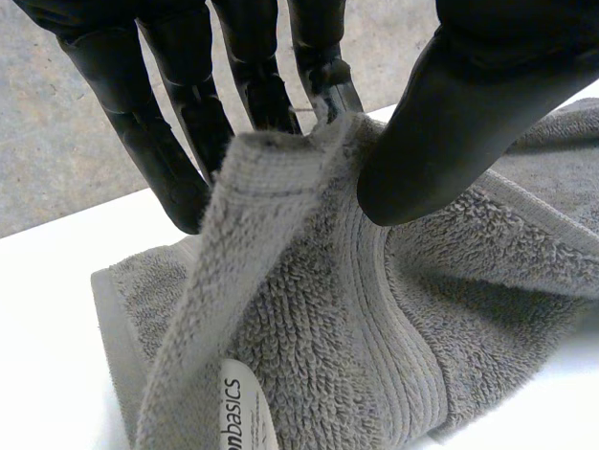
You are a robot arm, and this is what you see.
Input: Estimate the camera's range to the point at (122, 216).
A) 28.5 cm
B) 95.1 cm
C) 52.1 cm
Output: C
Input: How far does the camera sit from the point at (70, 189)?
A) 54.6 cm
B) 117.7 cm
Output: A
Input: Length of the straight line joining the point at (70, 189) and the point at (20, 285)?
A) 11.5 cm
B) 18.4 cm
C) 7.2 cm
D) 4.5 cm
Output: B
